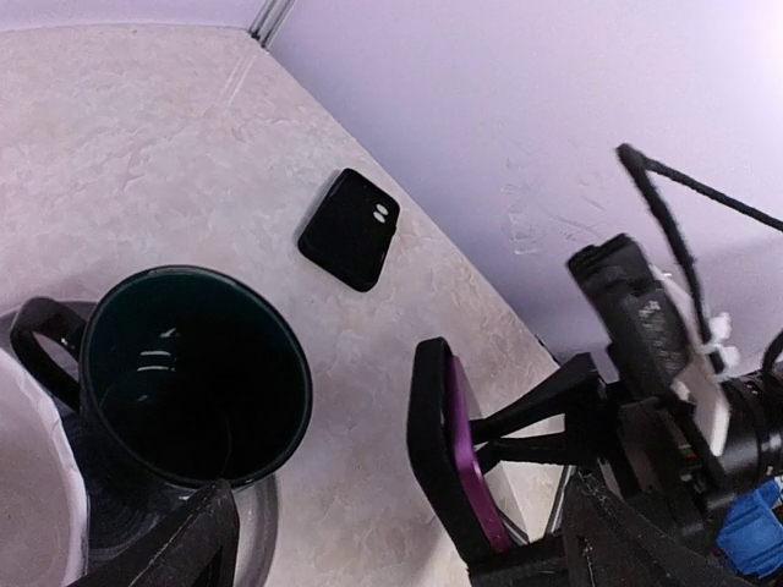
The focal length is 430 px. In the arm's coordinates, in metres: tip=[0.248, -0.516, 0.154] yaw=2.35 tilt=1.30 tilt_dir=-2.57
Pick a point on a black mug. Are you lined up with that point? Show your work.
Black mug: pixel (191, 394)
Spot straight below the gripper: (225, 561)
Error right in the picture ≈ -0.039 m
Error up in the picture ≈ 0.079 m
Picture right, in the arm's axes = (cos(yaw), sin(yaw)) = (cos(2.35), sin(2.35)) = (-0.703, 0.711)
Picture up, in the arm's axes = (-sin(yaw), cos(yaw)) = (-0.711, -0.703)
Move = error right × picture right + error up × picture up = -0.039 × (-0.703, 0.711) + 0.079 × (-0.711, -0.703) = (-0.029, -0.083) m
New position = tip + move = (0.248, -0.516) + (-0.029, -0.083) = (0.219, -0.599) m
Length of the move = √((-0.029)² + (-0.083)²) = 0.088 m
Lined up (within 0.02 m)? 0.088 ≥ 0.02, so no
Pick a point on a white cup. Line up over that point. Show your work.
White cup: pixel (42, 483)
Spot straight below the gripper: (225, 561)
Error right in the picture ≈ -0.084 m
Error up in the picture ≈ -0.007 m, after correcting for the viewing angle (in raw pixels, the point is above the landing spot)
Picture right, in the arm's axes = (cos(yaw), sin(yaw)) = (cos(2.35), sin(2.35)) = (-0.703, 0.711)
Picture up, in the arm's axes = (-sin(yaw), cos(yaw)) = (-0.711, -0.703)
Move = error right × picture right + error up × picture up = -0.084 × (-0.703, 0.711) + (-0.007) × (-0.711, -0.703) = (0.064, -0.055) m
New position = tip + move = (0.248, -0.516) + (0.064, -0.055) = (0.312, -0.571) m
Length of the move = √(0.064² + (-0.055)²) = 0.084 m
Already lined up (within 0.02 m)? 0.084 ≥ 0.02, so no
